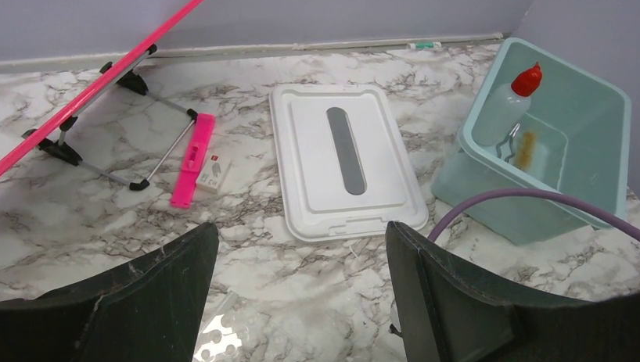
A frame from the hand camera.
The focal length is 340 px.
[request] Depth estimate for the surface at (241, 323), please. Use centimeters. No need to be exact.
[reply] About 40 cm.
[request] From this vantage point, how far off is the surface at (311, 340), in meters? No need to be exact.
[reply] Maybe 0.40 m.
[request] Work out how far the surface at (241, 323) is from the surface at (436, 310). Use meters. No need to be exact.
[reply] Just about 0.36 m.
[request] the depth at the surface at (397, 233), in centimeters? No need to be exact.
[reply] It's about 13 cm away.
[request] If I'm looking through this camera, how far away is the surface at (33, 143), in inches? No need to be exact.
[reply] That's 8 in.
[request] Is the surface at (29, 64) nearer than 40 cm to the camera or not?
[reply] no
